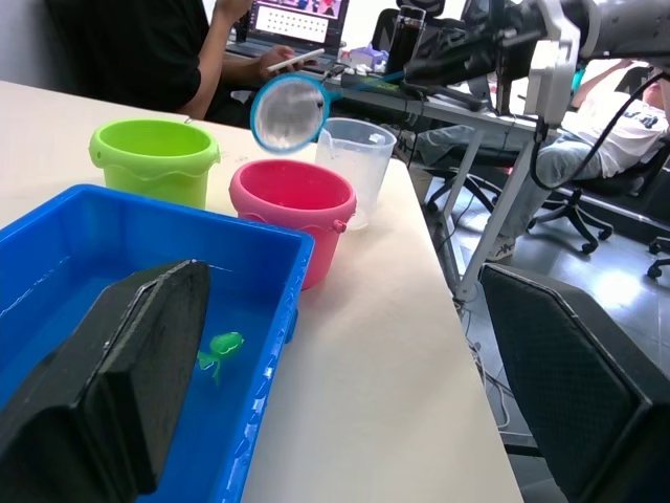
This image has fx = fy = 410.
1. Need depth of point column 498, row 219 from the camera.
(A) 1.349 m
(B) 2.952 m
(A) 1.349 m
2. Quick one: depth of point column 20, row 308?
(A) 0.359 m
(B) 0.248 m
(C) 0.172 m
(B) 0.248 m
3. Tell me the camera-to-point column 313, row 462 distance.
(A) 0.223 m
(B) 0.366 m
(A) 0.223 m
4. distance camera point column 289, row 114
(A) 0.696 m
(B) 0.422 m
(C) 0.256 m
(B) 0.422 m
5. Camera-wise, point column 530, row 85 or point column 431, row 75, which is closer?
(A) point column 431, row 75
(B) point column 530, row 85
(B) point column 530, row 85
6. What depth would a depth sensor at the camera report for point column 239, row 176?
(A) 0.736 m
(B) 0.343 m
(B) 0.343 m
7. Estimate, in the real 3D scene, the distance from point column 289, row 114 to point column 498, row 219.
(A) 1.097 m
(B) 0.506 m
(A) 1.097 m
